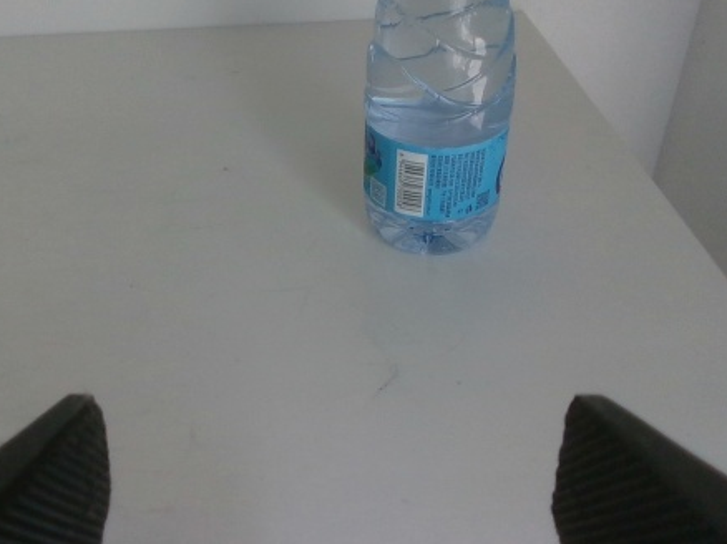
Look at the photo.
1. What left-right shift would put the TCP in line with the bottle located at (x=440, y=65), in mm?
right: 52
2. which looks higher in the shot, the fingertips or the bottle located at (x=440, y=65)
the bottle located at (x=440, y=65)
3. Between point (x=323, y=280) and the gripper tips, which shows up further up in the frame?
point (x=323, y=280)
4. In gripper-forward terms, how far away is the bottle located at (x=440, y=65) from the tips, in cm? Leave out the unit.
22
